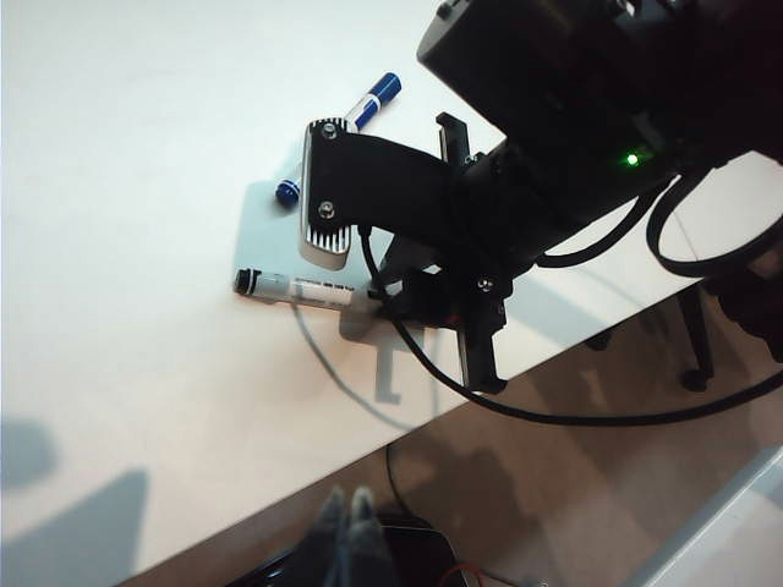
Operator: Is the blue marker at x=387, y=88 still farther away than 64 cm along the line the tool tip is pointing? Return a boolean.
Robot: false
